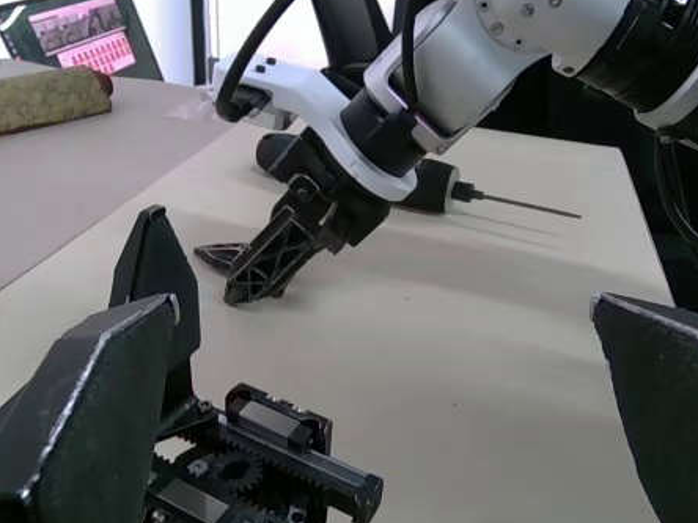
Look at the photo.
Question: Quick one: the spot at (91, 388) nearer the lens than the spot at (181, 162)? Answer yes or no.
Answer: Yes

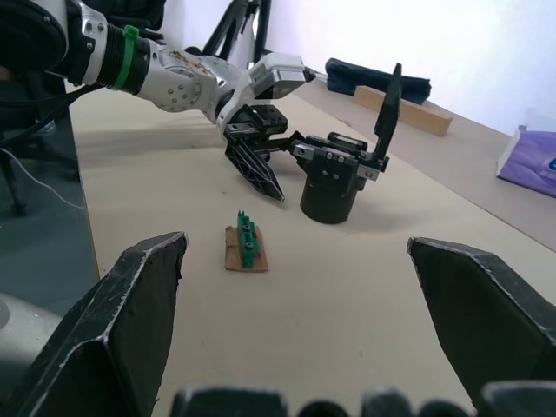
Question: Quick one: the spot at (276, 153) nearer the lens than the spot at (352, 366)? Answer yes or no.
Answer: No

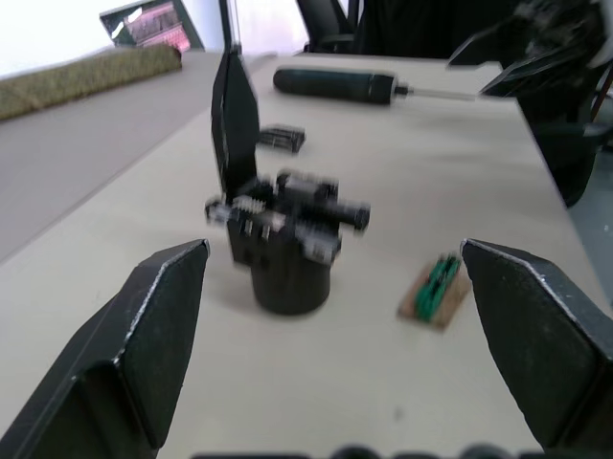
Question: Quick one: the spot at (512, 159) nearer the lens than the spot at (479, 286)? Answer yes or no.
Answer: No

